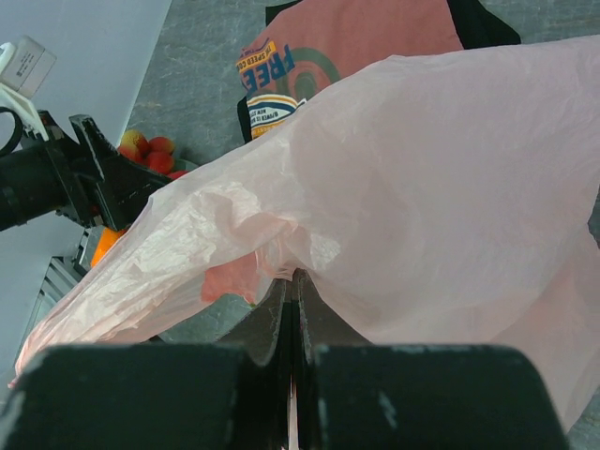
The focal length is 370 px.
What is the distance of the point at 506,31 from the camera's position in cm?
35.0

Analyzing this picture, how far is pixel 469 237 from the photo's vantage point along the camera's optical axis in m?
0.186

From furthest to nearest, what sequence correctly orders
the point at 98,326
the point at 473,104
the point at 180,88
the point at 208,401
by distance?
the point at 180,88, the point at 473,104, the point at 98,326, the point at 208,401

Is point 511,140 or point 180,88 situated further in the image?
point 180,88

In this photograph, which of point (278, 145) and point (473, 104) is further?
point (473, 104)

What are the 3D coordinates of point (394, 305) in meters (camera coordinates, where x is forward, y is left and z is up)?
(0.172, -0.045, -0.037)

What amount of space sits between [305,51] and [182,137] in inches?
10.63

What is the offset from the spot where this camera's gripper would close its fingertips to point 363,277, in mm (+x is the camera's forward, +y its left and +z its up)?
(13, -31, -2)

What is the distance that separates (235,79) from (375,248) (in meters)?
0.447

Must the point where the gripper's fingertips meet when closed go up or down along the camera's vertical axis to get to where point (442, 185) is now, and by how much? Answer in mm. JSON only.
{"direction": "up", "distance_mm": 41}

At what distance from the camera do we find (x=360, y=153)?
16.8 cm

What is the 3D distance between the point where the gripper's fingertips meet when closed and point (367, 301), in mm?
39

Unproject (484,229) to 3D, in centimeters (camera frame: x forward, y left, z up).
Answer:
(18.8, -9.6, -0.2)

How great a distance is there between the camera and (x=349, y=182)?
0.163 meters

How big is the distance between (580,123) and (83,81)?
0.714m

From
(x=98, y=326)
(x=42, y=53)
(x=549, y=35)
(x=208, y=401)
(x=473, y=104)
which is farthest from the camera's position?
(x=549, y=35)

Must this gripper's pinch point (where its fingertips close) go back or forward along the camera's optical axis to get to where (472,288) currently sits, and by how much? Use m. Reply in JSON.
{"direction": "forward", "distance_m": 0.034}

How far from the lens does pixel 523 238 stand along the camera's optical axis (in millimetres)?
191

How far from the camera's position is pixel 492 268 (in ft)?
0.611

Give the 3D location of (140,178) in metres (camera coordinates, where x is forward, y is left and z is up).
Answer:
(0.335, 0.145, 0.043)

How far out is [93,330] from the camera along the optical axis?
154 mm

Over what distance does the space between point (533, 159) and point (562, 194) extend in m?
0.025

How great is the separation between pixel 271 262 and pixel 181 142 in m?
0.479

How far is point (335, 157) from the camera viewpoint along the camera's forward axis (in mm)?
162

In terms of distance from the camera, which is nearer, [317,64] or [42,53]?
[42,53]

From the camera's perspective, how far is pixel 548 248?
192mm

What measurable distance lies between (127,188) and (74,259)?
48.6 cm
